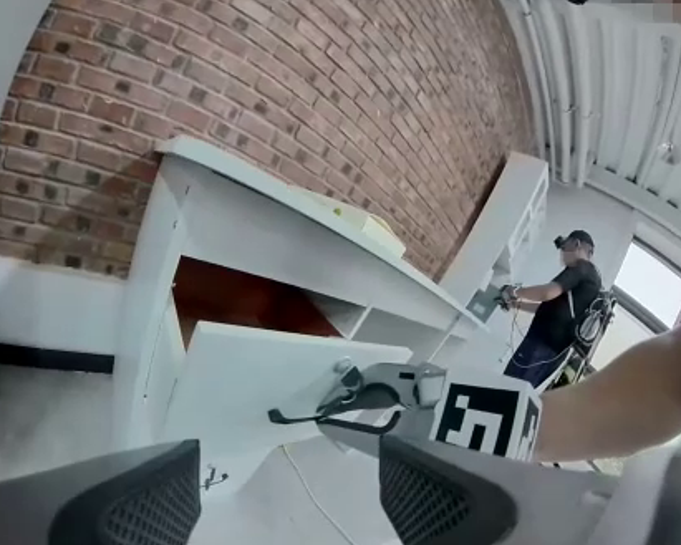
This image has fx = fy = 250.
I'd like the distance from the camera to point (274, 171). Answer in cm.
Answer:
The camera is 76.2 cm from point (274, 171).
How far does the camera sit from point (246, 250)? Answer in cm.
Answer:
About 23.4 cm.
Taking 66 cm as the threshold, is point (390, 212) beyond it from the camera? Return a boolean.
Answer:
True
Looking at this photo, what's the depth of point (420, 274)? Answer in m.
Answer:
I'd say 0.346 m.
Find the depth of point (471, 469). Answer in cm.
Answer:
The camera is 5.0 cm from point (471, 469).
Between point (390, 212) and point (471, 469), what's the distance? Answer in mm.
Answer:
About 1208 mm apart.
